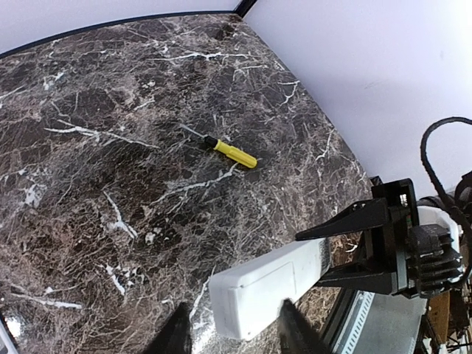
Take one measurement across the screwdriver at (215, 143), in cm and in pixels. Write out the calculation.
True span ~ 14.4 cm
Edge pixels: (180, 124), (255, 164)
Apparent span = sqrt((255 - 180)**2 + (164 - 124)**2) = 85 px
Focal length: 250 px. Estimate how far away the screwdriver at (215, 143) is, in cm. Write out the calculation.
Depth = focal length * true span / apparent span = 250 * 14.4 / 85 = 42.4 cm
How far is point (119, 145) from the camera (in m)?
0.327
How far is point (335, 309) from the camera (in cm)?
42.3
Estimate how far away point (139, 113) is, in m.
0.364
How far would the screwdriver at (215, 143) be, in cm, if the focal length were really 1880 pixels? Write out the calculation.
Depth = focal length * true span / apparent span = 1880 * 14.4 / 85 = 318.5 cm
